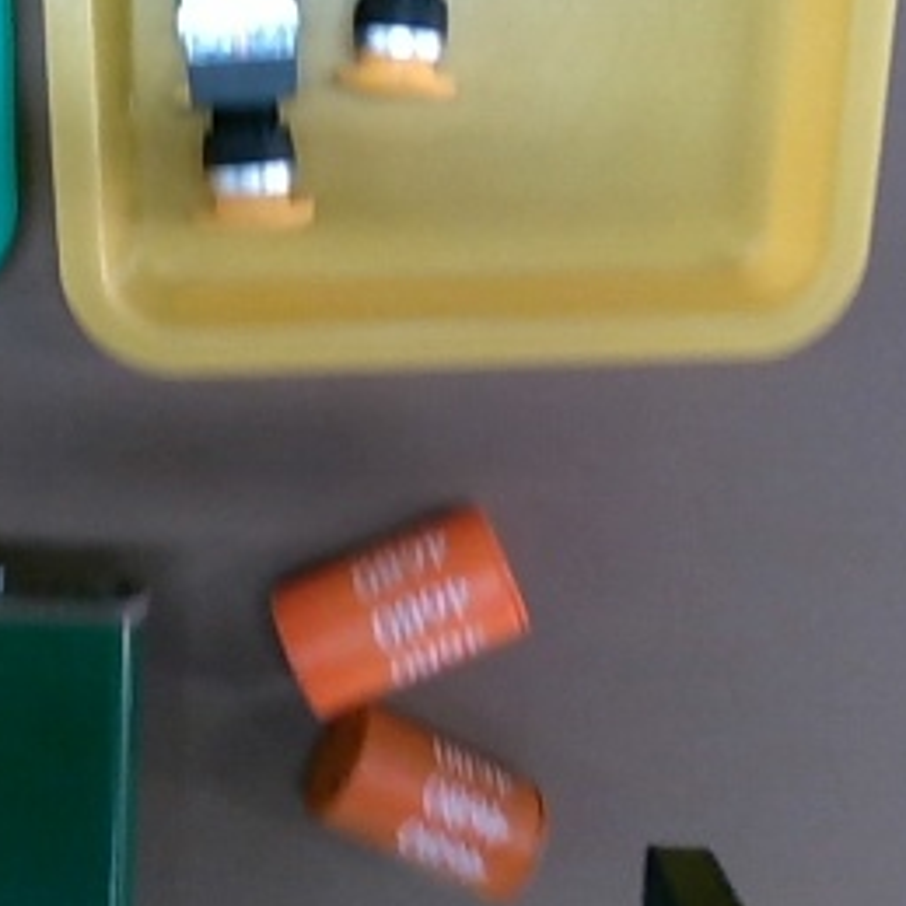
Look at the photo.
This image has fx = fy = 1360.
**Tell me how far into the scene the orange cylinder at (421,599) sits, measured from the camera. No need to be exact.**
Maybe 47 cm.

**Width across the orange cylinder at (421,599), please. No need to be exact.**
5 cm or so.

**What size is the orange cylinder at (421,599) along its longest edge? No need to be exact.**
My estimate is 8 cm.

